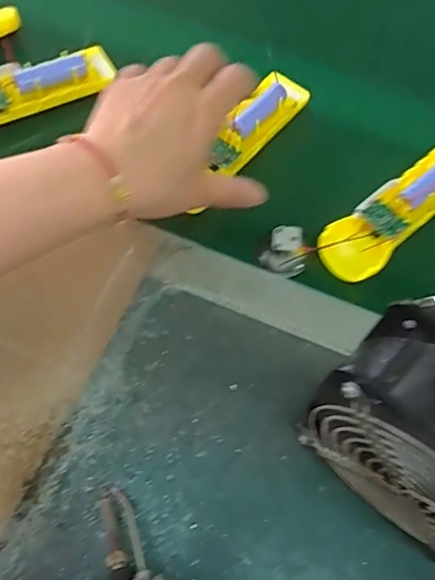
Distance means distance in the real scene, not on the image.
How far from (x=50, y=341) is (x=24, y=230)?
136mm

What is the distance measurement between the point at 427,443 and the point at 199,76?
245 mm

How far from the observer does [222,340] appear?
40.2 cm

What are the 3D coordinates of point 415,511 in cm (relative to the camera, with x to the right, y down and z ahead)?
(11.8, 13.3, 29.4)

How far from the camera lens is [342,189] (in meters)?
0.521

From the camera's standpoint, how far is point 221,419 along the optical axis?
374mm

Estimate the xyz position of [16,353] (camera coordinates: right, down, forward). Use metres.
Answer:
(-0.152, 0.051, 0.381)

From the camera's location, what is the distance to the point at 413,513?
298 millimetres

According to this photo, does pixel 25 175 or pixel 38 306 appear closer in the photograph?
pixel 25 175

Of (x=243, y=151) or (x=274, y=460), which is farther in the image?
(x=243, y=151)

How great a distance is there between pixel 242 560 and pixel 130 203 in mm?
241

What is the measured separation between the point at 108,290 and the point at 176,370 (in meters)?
0.084

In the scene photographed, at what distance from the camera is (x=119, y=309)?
40.7cm

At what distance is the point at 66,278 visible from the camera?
15.99 inches

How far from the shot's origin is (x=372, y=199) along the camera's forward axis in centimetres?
43.4

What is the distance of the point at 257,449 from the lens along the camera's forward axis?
0.365 meters

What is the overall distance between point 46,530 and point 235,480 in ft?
0.452

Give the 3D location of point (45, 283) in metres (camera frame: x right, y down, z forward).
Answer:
(-0.133, -0.001, 0.401)

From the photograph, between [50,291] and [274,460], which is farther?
[50,291]

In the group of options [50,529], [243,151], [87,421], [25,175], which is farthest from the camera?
[243,151]

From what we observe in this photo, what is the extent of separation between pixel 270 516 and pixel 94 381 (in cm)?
16.2

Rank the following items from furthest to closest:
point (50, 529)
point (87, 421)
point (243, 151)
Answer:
point (243, 151) → point (87, 421) → point (50, 529)

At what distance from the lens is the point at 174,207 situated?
0.325 meters
